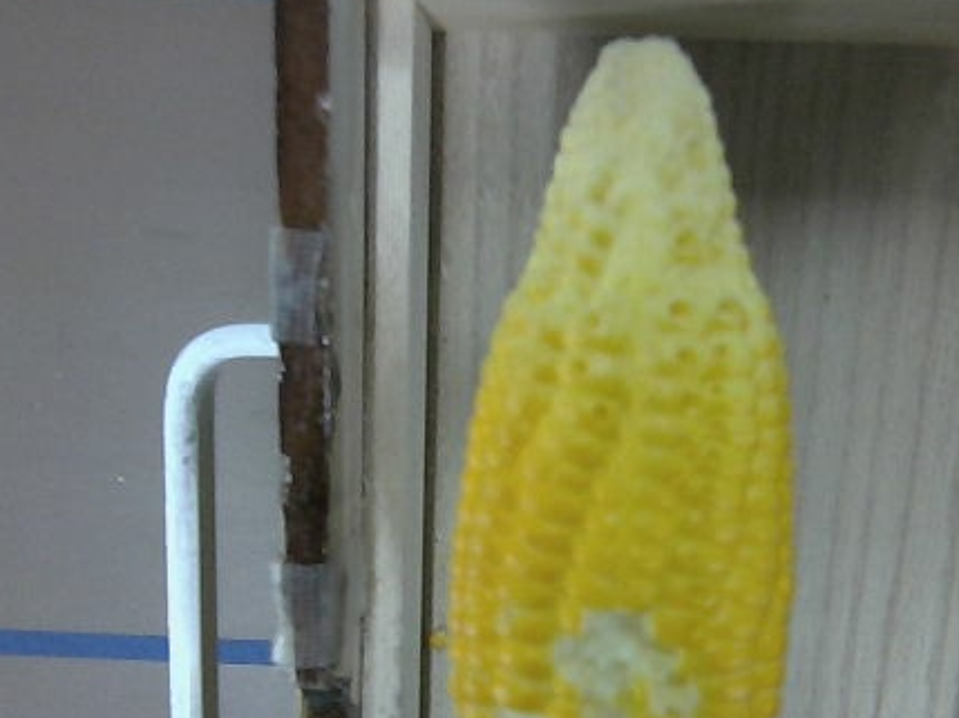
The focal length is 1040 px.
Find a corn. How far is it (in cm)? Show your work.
Pixel: (629, 508)
Opposite edges: (461, 496), (791, 521)
Size in pixels = sqrt((791 - 461)^2 + (521 - 496)^2) = 331 px
Real size ≈ 4.0 cm
Depth = focal length * real size / size in pixels = 1040 * 4.0 / 331 = 12.6 cm
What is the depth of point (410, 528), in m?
0.23
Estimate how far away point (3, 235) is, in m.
0.36
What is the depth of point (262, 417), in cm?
37.3
